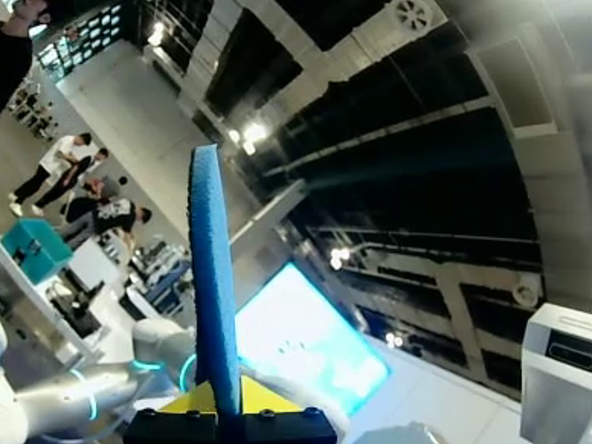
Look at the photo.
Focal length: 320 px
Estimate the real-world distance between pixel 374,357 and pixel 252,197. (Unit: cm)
Straight line: 629.4 cm.
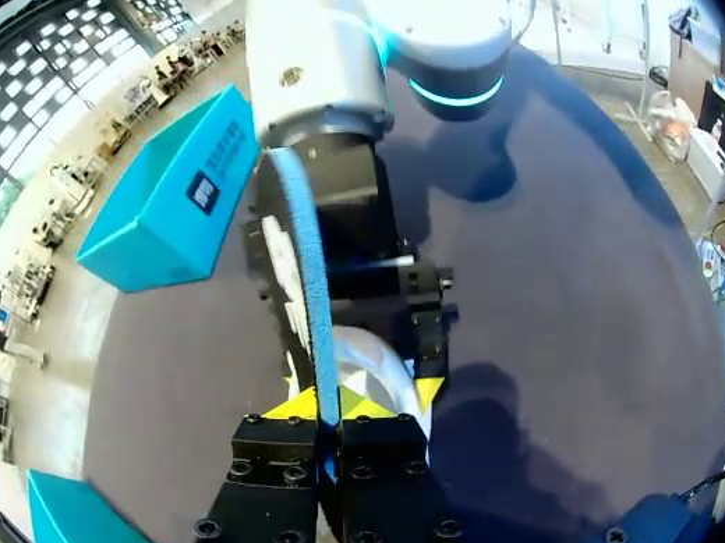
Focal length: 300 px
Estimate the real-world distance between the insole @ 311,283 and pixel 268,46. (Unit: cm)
Straight line: 17.1 cm.
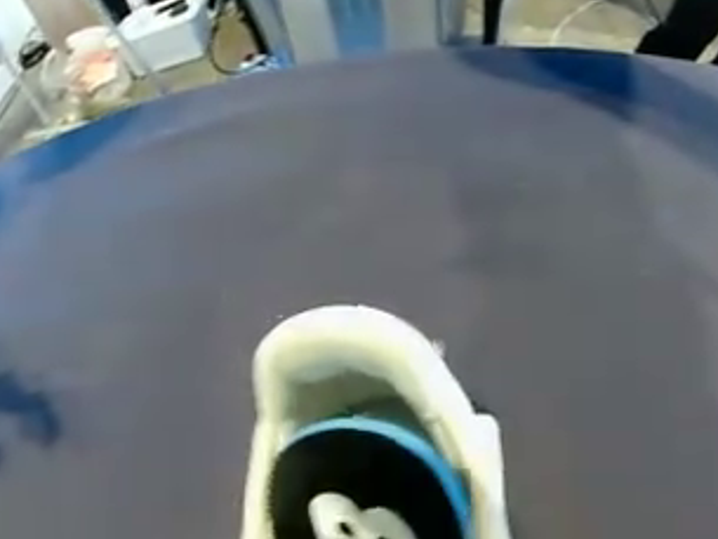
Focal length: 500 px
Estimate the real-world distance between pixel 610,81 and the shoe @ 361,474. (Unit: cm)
Straight line: 35.9 cm.
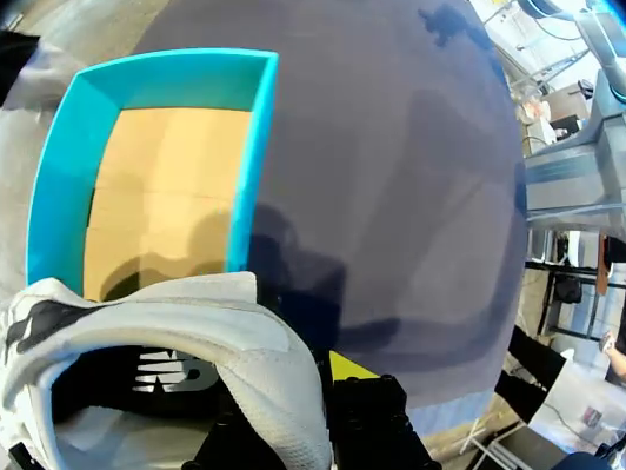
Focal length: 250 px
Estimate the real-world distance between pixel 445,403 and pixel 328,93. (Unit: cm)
Straight line: 67.1 cm.
